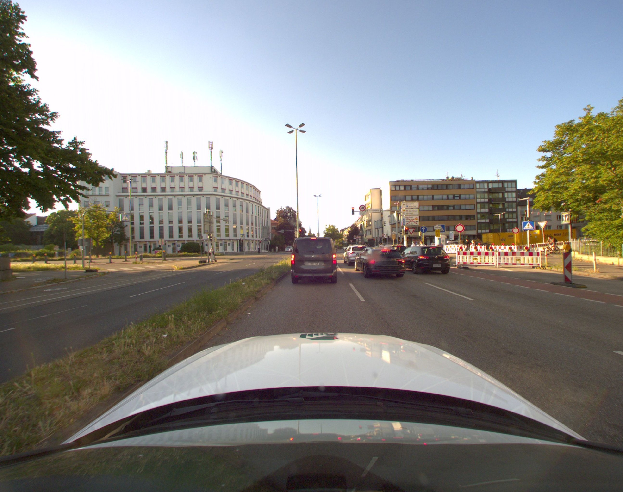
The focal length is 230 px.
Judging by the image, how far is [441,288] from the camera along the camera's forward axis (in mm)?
7859

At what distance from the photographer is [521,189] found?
69.9 metres

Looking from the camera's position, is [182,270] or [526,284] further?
[182,270]

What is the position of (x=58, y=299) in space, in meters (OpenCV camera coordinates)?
(-8.96, 1.88, 8.11)

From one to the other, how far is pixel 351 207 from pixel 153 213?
188 feet

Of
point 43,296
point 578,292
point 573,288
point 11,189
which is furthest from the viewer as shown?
point 11,189

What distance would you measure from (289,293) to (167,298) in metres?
3.73

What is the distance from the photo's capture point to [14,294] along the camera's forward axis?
403 inches

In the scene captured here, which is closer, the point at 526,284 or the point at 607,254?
the point at 526,284

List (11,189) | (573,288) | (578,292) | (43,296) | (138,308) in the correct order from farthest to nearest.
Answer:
(11,189) > (43,296) > (573,288) > (578,292) > (138,308)

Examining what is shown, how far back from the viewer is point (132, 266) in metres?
26.7

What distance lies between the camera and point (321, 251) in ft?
29.9

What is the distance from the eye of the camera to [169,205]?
60.6 meters

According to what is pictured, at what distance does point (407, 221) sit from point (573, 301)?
20.5m

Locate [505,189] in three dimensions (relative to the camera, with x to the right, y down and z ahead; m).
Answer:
(51.19, -14.81, 63.00)

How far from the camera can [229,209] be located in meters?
64.5

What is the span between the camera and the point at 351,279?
33.7ft

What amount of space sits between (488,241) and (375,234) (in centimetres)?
3265

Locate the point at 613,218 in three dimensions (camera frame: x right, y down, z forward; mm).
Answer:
(18606, -1582, 14570)

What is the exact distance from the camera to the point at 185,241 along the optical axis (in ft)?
200

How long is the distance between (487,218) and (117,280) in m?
77.3

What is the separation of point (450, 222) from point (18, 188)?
72836 mm

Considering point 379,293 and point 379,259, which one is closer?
point 379,293
